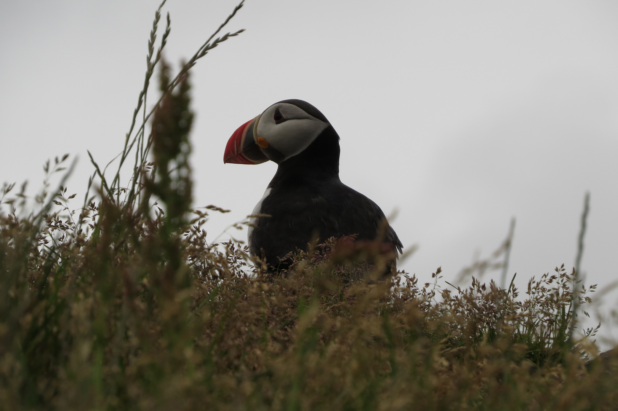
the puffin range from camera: 0.636 metres.
